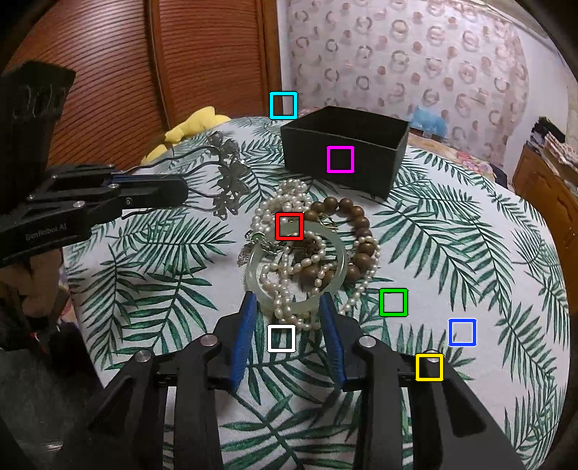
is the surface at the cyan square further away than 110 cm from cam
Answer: Yes.
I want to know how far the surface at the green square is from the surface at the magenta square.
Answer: 14.6 cm.
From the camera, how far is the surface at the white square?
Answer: 12.9 cm.
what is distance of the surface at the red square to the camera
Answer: 17.4 cm.
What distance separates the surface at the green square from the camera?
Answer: 13.7 cm.
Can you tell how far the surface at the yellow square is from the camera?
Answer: 5.7 cm.
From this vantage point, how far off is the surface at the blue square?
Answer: 11.1 cm.
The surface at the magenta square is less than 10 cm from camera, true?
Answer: No.
